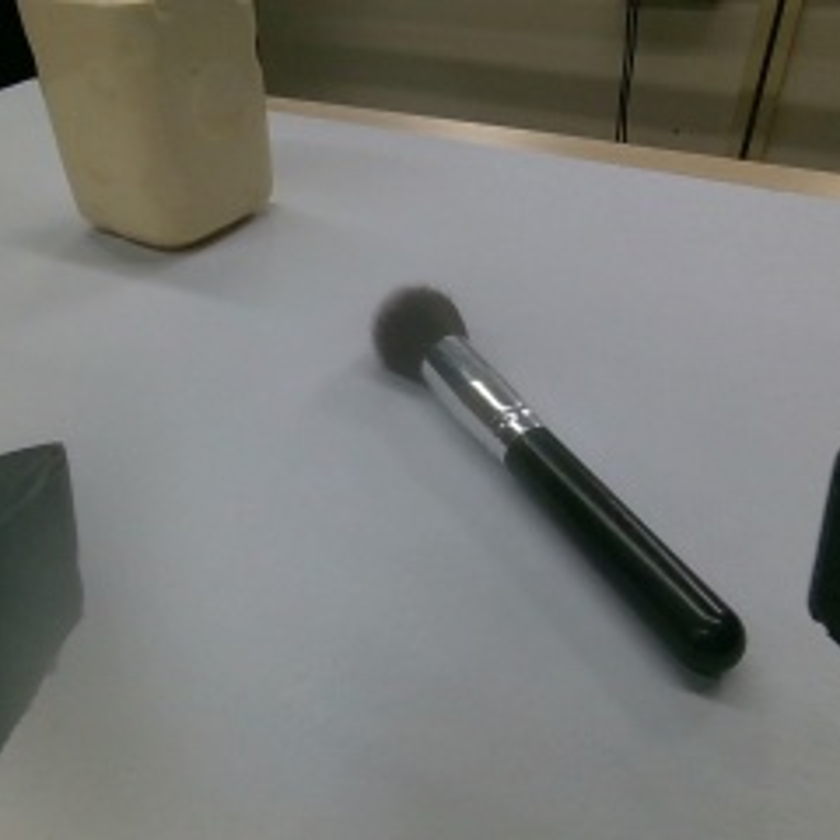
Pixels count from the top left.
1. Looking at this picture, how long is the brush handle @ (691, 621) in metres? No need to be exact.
0.08
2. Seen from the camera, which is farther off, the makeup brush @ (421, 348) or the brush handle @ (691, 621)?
makeup brush
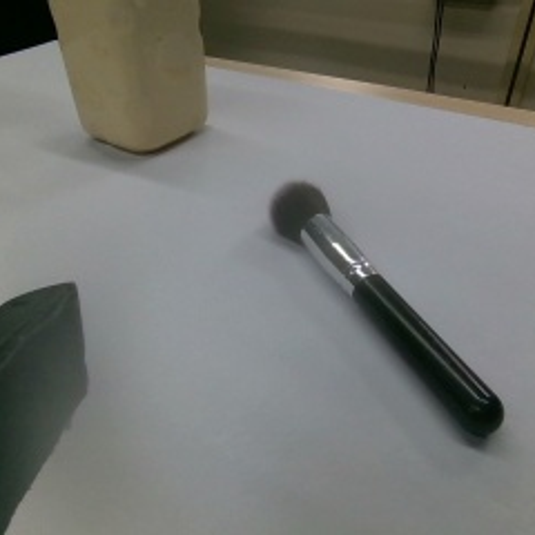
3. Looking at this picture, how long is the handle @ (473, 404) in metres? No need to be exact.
0.08
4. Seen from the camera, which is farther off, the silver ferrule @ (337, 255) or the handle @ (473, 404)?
silver ferrule
